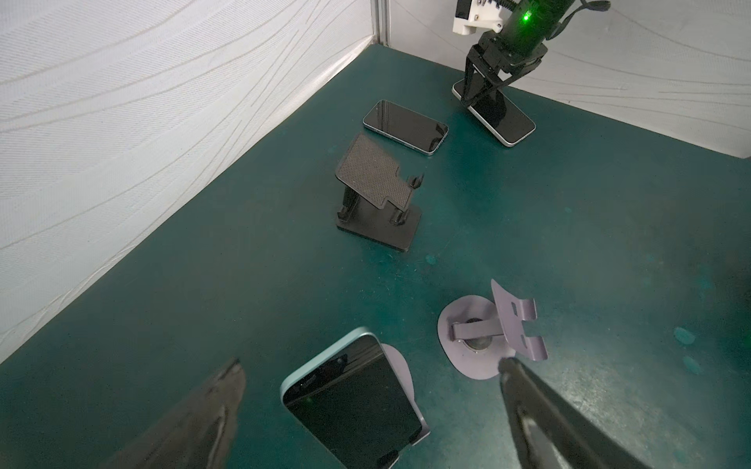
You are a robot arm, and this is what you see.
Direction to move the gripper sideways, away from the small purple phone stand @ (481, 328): left.
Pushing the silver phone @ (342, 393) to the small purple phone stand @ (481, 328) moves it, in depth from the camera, farther
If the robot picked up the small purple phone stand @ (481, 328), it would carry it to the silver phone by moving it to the left in the frame.
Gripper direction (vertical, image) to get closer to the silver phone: down.
